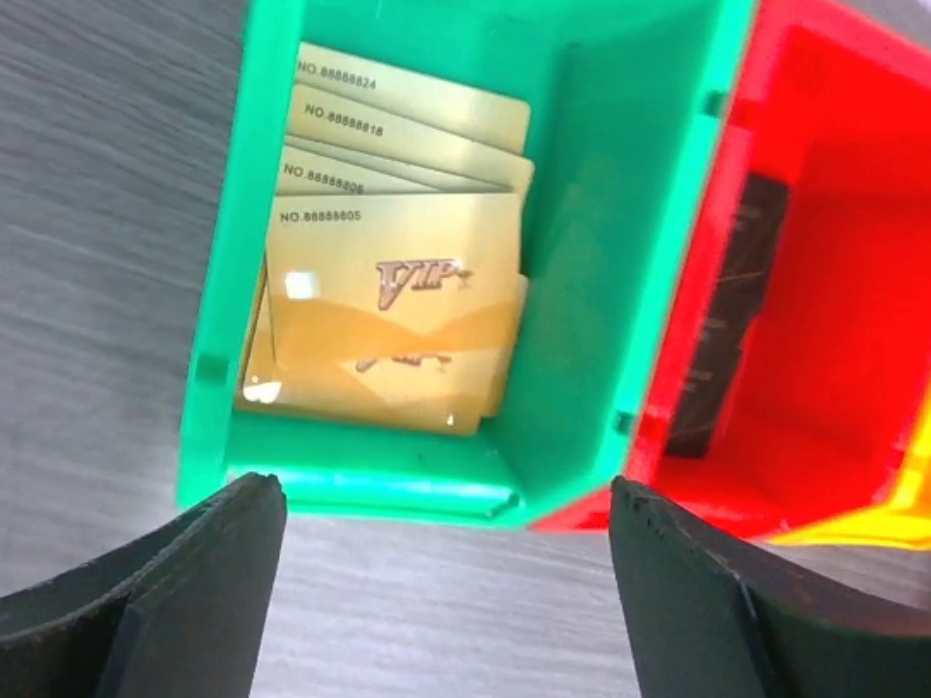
- Scanning the photo bottom row first and moving up, which gets encountered later, the credit card at pixel (376, 275) or the tan card at pixel (489, 119)?
= the tan card
- Suppose the image is a map with north at the top. Is the tan card at pixel (489, 119) north of the credit card at pixel (376, 275)?
= yes
